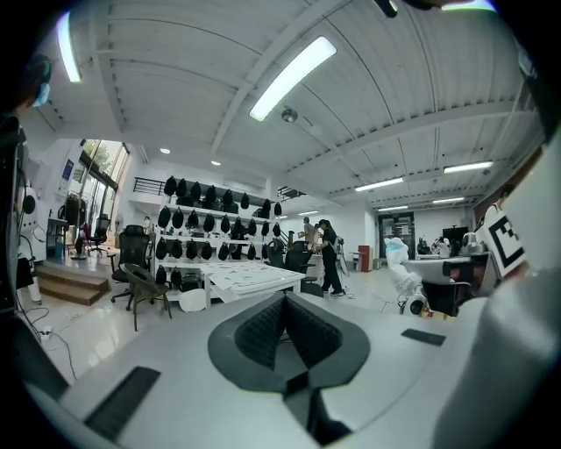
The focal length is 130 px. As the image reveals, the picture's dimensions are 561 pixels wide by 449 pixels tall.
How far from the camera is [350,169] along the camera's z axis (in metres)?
2.923

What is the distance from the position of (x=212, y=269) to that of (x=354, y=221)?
182.81 inches

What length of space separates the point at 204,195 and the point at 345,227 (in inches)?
176.41

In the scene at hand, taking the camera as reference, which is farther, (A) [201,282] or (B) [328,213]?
(B) [328,213]

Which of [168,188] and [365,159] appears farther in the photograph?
[365,159]

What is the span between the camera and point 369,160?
2.442 meters

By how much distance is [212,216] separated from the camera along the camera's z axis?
179.1 cm

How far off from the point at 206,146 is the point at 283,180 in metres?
1.977

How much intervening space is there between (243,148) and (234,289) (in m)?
2.752

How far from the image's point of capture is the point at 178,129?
1.700 metres

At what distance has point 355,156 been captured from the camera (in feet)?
7.951

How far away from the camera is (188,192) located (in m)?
1.710

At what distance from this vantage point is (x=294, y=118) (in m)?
1.332

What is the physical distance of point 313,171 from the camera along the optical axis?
3.234 m

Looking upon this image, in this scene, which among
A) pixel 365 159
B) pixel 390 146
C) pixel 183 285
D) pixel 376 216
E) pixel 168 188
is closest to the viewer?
pixel 168 188

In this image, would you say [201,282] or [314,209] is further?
[314,209]

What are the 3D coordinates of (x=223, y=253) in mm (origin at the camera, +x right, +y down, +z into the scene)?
(-867, 366, 1815)

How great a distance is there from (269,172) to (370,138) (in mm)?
2254

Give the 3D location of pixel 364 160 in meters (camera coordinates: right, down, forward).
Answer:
(1.766, -1.493, 2.480)

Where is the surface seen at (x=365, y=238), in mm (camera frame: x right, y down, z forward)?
(2828, 355, 4153)

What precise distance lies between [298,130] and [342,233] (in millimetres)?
3847

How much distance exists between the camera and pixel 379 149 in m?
2.054

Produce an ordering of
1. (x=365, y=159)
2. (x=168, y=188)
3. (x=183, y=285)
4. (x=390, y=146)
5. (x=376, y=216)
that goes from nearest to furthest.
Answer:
(x=168, y=188)
(x=183, y=285)
(x=390, y=146)
(x=365, y=159)
(x=376, y=216)
